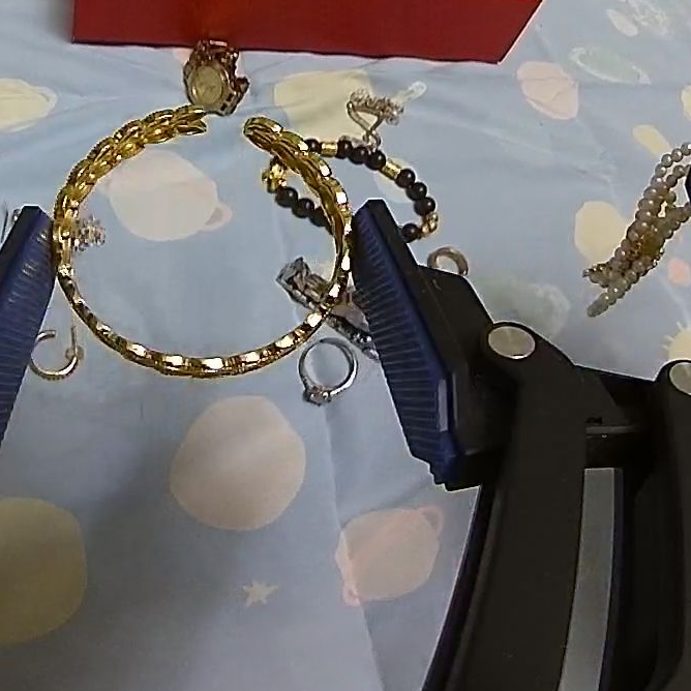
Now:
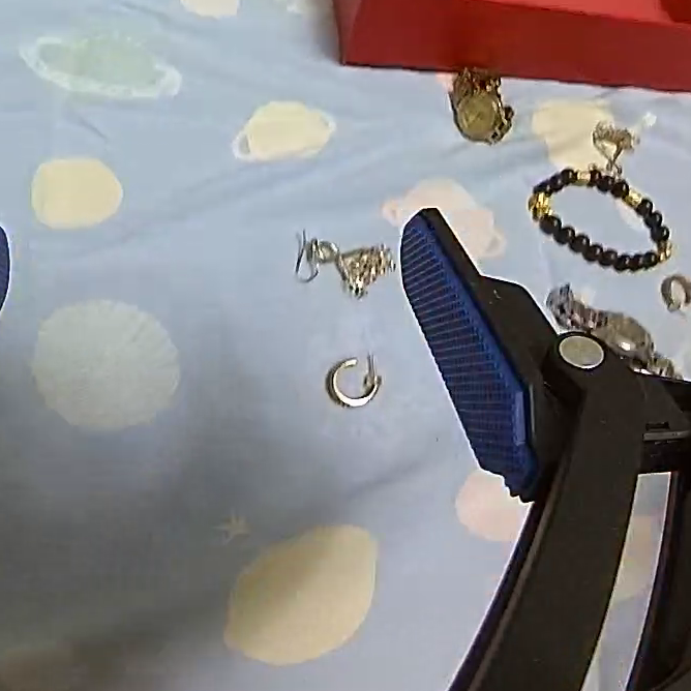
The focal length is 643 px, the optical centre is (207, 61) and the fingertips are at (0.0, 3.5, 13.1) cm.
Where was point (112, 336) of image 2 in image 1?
out of view
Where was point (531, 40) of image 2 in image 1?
[280, 12]
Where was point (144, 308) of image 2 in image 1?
out of view
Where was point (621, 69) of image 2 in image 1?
[389, 39]
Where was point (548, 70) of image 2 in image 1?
[302, 42]
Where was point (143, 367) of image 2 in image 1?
out of view
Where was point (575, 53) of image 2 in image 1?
[334, 23]
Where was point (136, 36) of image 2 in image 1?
out of view
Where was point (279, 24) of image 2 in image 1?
[16, 5]
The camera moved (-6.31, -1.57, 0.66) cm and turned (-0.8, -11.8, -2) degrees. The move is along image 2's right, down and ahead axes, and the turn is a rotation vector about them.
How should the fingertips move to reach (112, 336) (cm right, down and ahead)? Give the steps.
Same point in image 1: out of view, so can't triangulate
Depth by eye ≈ 20.0 cm
Right of the camera ≈ -3.2 cm
Down from the camera ≈ 9.3 cm
From the fingertips = (right, down, depth) − fingertips = (-3.2, 9.3, 20.0) − (0.0, 3.5, 13.1) = (-3.2, 5.8, 6.9) cm
Would the fingertips close on that exact spot? no
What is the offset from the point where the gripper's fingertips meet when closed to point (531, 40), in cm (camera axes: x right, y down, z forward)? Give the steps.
Same point in image 1: (280, 12)
Lens distortion: too large to triangulate
Depth by eye ≈ 27.0 cm
Right of the camera ≈ 15.0 cm
Down from the camera ≈ -0.9 cm
From the fingertips = (right, down, depth) − fingertips = (15.0, -0.9, 27.0) − (0.0, 3.5, 13.1) = (15.0, -4.4, 13.9) cm
Would the fingertips close on that exact spot? no
